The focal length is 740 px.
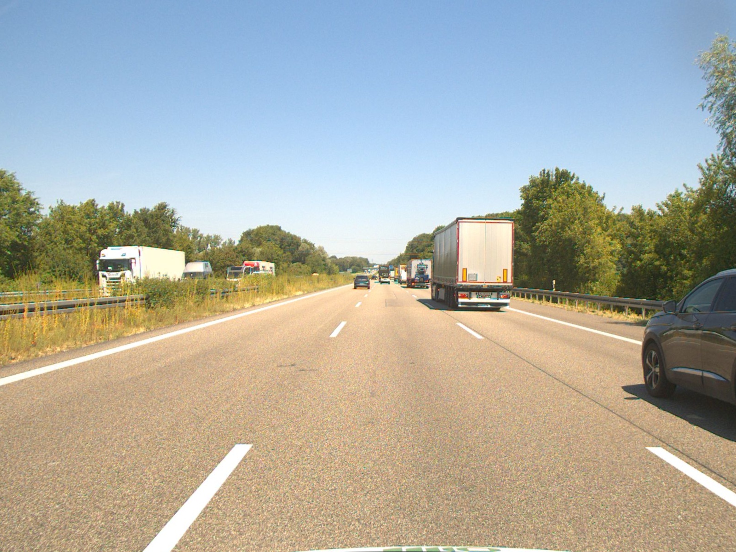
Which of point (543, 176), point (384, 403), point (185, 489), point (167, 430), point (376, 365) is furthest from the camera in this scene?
point (543, 176)

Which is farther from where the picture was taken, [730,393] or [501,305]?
[501,305]

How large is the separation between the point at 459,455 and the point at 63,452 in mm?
3347

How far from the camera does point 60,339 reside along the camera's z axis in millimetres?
15842

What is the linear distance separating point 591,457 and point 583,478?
68cm

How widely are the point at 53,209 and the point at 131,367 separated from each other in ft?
235

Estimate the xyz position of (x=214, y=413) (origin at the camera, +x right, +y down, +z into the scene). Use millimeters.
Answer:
(-1676, 1439, 8235)

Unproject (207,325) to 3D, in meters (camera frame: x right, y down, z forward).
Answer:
(-4.63, 1.38, 21.71)

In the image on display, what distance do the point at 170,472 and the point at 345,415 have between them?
2749mm

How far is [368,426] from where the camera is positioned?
25.2ft

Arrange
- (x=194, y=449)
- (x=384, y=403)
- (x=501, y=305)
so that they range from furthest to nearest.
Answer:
(x=501, y=305)
(x=384, y=403)
(x=194, y=449)

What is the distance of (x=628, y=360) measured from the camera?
1364cm

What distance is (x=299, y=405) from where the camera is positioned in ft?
28.7

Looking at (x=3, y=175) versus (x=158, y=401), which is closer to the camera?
(x=158, y=401)

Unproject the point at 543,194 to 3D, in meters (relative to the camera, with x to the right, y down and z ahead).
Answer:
(14.59, -6.48, 61.27)

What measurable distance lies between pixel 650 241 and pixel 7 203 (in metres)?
50.0

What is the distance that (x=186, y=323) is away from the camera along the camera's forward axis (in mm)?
22897

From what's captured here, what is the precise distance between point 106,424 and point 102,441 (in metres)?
0.70

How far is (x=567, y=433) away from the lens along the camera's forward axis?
23.9ft

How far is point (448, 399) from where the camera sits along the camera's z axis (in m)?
9.18

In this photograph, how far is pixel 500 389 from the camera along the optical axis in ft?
33.0

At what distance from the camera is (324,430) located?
24.1 ft
